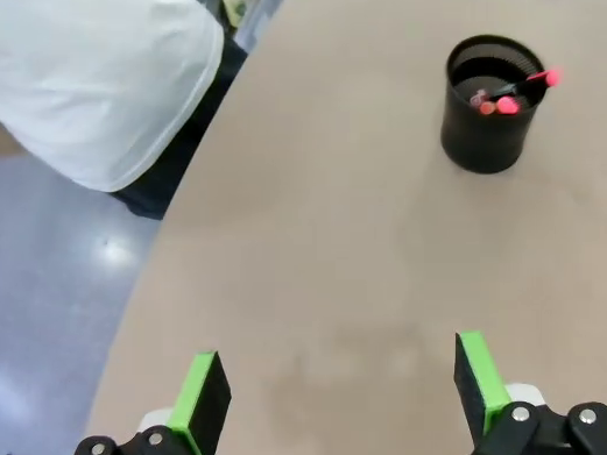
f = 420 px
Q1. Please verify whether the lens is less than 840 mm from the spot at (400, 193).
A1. yep

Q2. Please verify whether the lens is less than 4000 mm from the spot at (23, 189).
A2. yep

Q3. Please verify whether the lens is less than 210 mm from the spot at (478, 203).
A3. nope

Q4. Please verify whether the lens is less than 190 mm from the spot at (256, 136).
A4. nope

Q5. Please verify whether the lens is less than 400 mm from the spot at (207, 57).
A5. nope

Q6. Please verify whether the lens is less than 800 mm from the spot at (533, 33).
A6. yep

